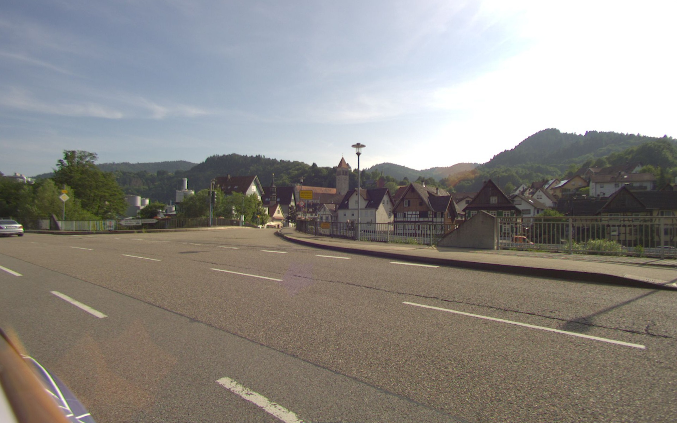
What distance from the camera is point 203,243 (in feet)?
61.2

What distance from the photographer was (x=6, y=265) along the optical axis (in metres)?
11.1

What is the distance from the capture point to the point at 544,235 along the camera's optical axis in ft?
39.4

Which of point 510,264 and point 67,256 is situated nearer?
point 510,264

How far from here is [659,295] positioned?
6152 millimetres

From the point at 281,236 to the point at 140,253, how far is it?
1064 centimetres

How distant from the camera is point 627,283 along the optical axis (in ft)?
22.9

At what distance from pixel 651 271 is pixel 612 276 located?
6.51 feet

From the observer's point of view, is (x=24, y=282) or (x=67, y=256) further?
(x=67, y=256)

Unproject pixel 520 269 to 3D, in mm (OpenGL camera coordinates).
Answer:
(4456, -1358, -8367)

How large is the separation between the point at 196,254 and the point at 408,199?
67893 millimetres

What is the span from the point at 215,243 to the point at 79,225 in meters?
27.5

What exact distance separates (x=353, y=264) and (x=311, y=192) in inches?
578

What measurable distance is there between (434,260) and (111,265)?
970 cm

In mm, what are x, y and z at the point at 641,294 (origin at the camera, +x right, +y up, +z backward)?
(5522, -1460, -6293)

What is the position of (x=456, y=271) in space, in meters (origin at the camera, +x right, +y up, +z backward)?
(3.11, -1.52, -8.91)

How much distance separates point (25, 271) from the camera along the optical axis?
381 inches

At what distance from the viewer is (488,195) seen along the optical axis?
68376mm

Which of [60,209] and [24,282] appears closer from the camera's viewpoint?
[24,282]

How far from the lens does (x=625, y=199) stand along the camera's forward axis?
192ft

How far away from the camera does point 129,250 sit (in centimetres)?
1524

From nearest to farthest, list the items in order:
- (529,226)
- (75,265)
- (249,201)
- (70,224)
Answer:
1. (75,265)
2. (529,226)
3. (70,224)
4. (249,201)

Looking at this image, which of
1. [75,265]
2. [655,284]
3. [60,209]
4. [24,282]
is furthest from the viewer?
[60,209]
